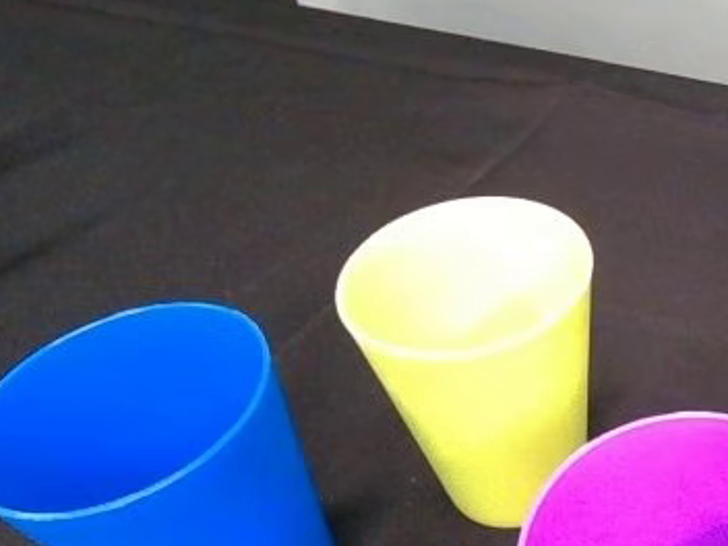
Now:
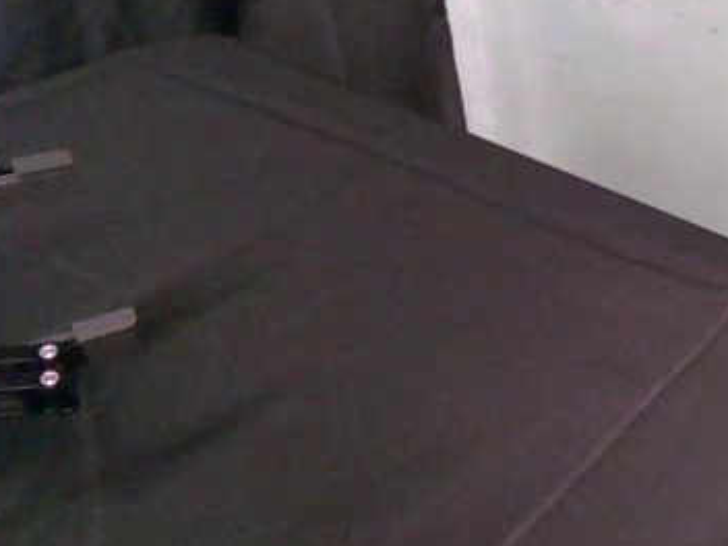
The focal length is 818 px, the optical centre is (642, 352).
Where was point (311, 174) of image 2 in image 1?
[131, 52]
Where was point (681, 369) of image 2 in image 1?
[510, 150]
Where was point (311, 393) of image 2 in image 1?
[136, 214]
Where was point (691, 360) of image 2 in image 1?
[520, 143]
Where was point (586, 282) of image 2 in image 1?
[416, 99]
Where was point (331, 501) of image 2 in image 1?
[160, 289]
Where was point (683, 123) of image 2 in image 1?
[529, 15]
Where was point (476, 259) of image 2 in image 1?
[305, 96]
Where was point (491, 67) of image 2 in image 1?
out of view
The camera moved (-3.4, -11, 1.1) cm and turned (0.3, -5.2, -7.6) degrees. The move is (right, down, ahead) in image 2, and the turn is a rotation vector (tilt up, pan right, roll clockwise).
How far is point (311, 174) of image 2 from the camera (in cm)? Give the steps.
Match in image 1: (131, 52)
Lens distortion: small
With the camera's turn undone = (131, 52) rotated by (-0.3, 5.2, 7.6) degrees = (270, 14)
Parallax in y = 14 - 174 = -160 px
Pixels from centre = 14 - 352 = -338 px
Depth = (focal length · move down - pixels from centre · move ahead) / parallax = (818 · (-11) - (-338) · 1.1) / (-160) = (-8998 - (-371.8)) / (-160) = -8626.2 / (-160) = 53.9 cm
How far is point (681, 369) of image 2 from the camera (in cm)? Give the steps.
Match in image 1: (510, 150)
Lens distortion: small
With the camera's turn undone = (510, 150) rotated by (-0.3, 5.2, 7.6) degrees = (612, 146)
Parallax in y = 146 - 369 = -223 px
Pixels from centre = 146 - 352 = -206 px
Depth = (focal length · move down - pixels from centre · move ahead) / parallax = (818 · (-11) - (-206) · 1.1) / (-223) = (-8998 - (-226.6)) / (-223) = -8771.4 / (-223) = 39.3 cm
